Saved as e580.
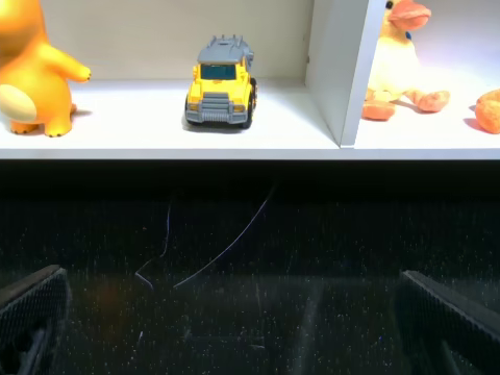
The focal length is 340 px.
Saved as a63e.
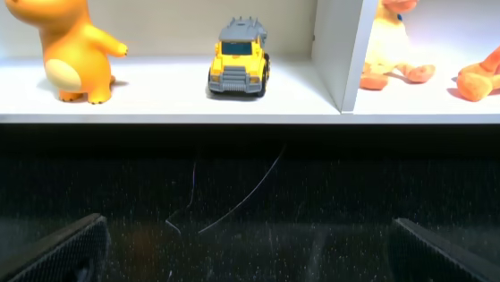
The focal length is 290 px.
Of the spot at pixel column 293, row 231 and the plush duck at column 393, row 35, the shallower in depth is the spot at pixel column 293, row 231.
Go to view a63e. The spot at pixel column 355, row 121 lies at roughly 32.1 centimeters from the camera.
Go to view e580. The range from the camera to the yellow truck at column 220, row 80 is 30.7 centimeters.
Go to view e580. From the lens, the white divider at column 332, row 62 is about 33.6 centimeters away.
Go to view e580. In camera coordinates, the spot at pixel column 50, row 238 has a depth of 32.7 centimeters.
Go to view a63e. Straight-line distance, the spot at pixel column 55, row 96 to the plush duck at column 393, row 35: 41.1 centimeters.
